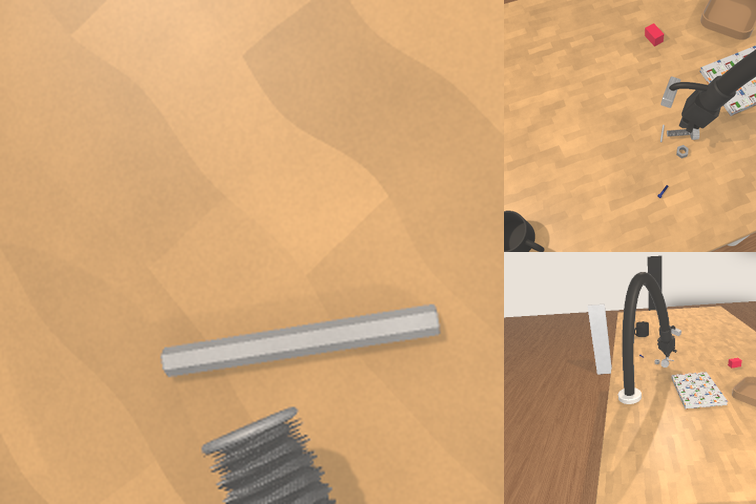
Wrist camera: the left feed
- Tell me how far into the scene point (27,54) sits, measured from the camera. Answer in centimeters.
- 15.6 centimeters
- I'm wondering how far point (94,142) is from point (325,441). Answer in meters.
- 0.067 meters
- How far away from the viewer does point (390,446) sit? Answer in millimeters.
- 137 millimeters
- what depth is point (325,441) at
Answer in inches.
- 5.5 inches
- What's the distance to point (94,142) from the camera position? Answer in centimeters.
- 15.2 centimeters
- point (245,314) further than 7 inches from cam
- no
